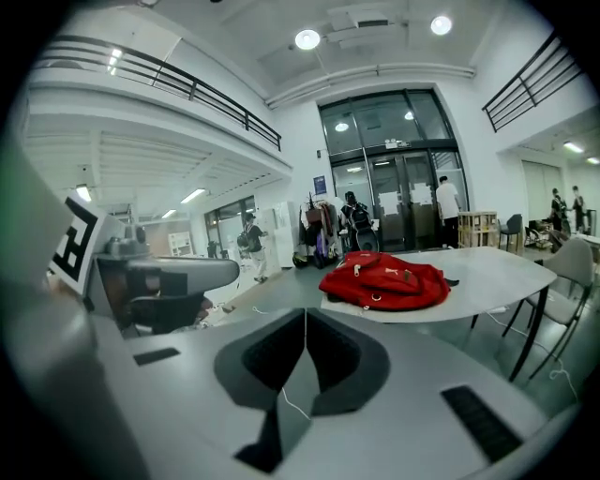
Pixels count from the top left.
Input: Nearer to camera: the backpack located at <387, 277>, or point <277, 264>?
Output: backpack located at <387, 277>
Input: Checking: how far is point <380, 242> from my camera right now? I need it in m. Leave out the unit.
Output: 3.32
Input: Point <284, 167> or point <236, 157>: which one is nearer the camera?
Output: point <236, 157>
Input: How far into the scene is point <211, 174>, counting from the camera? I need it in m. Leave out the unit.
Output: 2.76
